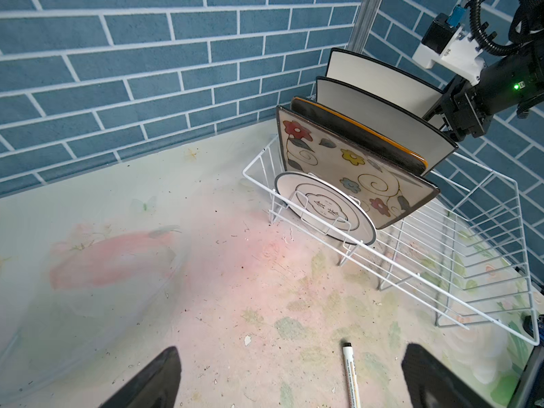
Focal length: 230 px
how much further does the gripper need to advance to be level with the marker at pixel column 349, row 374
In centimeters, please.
It's 14.1 centimeters.

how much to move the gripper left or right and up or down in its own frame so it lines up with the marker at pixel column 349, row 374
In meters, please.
Shift 0.087 meters to the right and 0.242 meters down.

